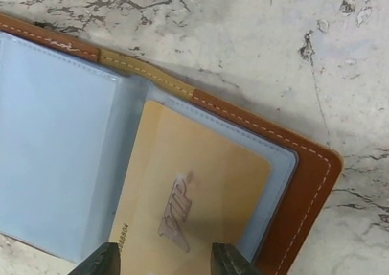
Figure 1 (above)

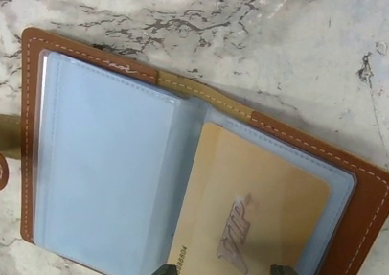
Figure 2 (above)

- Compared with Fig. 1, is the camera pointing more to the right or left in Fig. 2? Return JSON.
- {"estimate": "left"}
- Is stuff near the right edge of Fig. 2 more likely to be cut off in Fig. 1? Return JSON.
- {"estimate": "no"}
